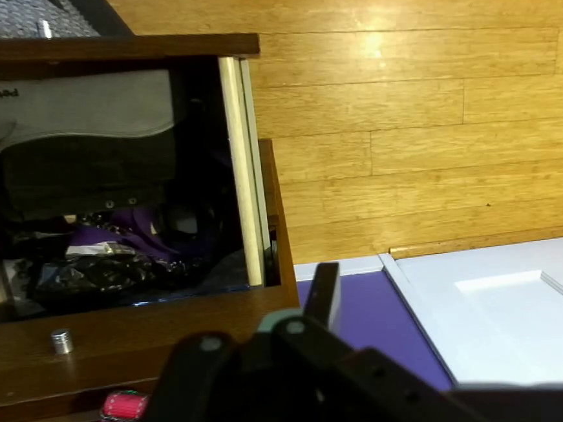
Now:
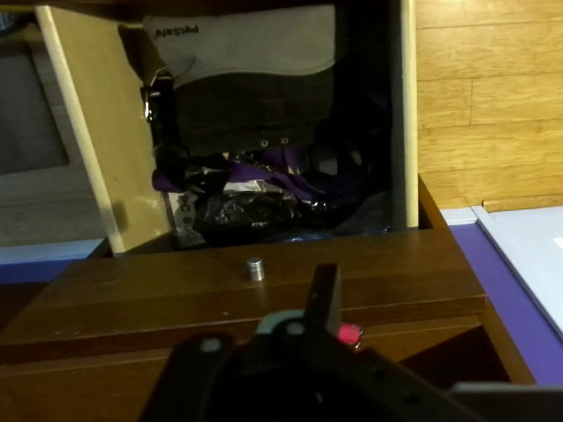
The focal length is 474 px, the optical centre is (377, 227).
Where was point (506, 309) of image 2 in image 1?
[404, 356]
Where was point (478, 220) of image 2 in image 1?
[384, 268]
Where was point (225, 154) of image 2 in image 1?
[70, 217]
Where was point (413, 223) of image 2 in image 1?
[256, 281]
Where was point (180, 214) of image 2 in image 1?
[17, 281]
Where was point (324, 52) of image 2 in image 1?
[161, 115]
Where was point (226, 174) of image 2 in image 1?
[67, 238]
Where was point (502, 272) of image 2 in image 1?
[404, 318]
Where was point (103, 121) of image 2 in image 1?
out of view
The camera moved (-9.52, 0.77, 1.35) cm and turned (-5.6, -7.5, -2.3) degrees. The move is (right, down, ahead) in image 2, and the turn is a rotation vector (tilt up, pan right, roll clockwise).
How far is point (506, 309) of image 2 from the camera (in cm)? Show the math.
Match in image 1: (404, 356)
Lens distortion: small
Without the rotation = (404, 356) rotated by (5.6, 7.5, 2.3) degrees = (462, 311)
Parallax in x = 462 - 506 = -44 px
Pixels from centre = 462 - 377 = 85 px
Depth = (focal length * move right - pixels from centre * move ahead) / parallax = (474 * (-9.52) - 85 * 1.35) / (-44) = (-4512.48 - 114.75) / (-44) = -4627.23 / (-44) = 105.2 cm
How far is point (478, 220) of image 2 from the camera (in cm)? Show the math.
Match in image 1: (384, 268)
Lens distortion: small
Without the rotation = (384, 268) rotated by (5.6, 7.5, 2.3) degrees = (446, 223)
Parallax in x = 446 - 478 = -32 px
Pixels from centre = 446 - 377 = 69 px
Depth = (focal length * move right - pixels from centre * move ahead) / parallax = (474 * (-9.52) - 69 * 1.35) / (-32) = (-4512.48 - 93.15) / (-32) = -4605.63 / (-32) = 143.9 cm
